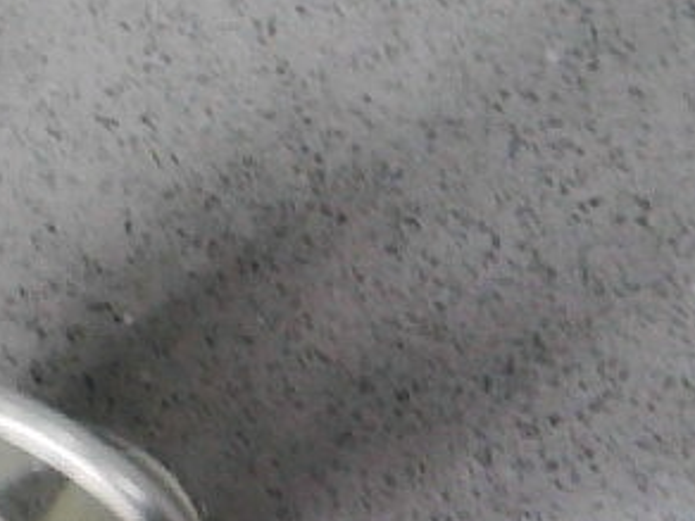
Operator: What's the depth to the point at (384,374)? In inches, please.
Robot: 11.7 inches, roughly.
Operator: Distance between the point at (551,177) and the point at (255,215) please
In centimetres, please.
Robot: approx 7.7 centimetres
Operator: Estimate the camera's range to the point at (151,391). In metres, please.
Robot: 0.299 metres or so.
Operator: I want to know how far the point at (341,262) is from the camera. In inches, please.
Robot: Around 11.9 inches.
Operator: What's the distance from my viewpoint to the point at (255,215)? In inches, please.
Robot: 12.0 inches or so.
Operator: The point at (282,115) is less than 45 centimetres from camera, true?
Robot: yep
